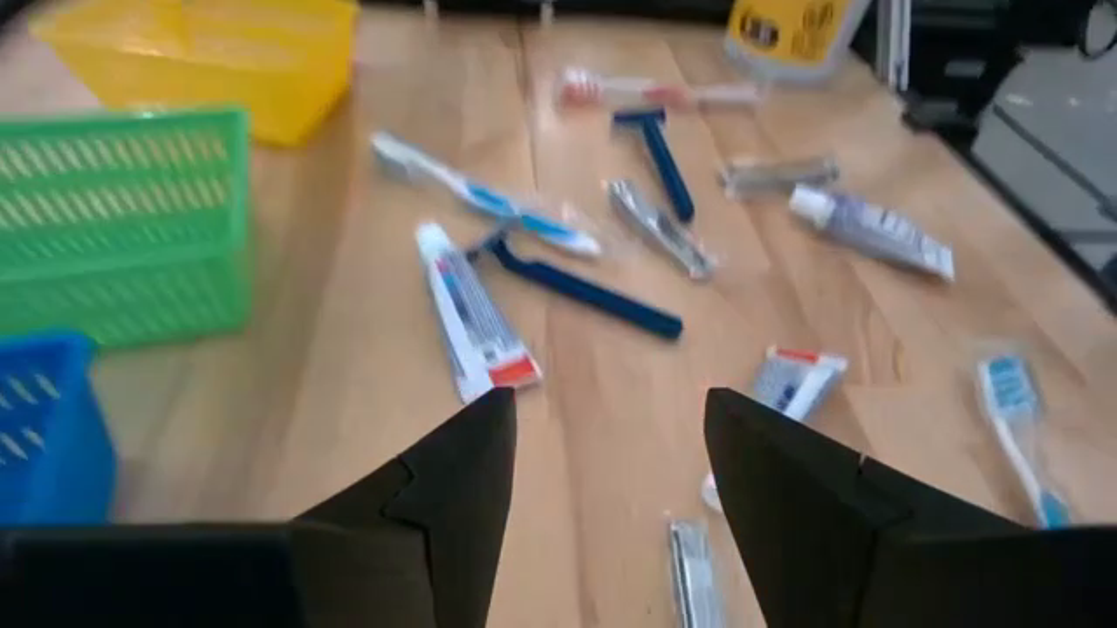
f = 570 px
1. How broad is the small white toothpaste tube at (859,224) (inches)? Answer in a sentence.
For the small white toothpaste tube at (859,224), the width is 1.1 inches.
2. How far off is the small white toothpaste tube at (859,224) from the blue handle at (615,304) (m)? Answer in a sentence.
The straight-line distance between the blue handle at (615,304) and the small white toothpaste tube at (859,224) is 0.166 meters.
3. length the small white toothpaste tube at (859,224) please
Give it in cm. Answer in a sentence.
At full length, the small white toothpaste tube at (859,224) measures close to 9.9 centimeters.
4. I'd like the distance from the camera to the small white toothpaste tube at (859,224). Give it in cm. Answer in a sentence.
Relative to the camera, the small white toothpaste tube at (859,224) sits at a depth of 33.4 centimeters.
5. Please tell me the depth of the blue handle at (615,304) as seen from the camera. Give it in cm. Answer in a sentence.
The blue handle at (615,304) sits 28.3 centimeters from the camera.
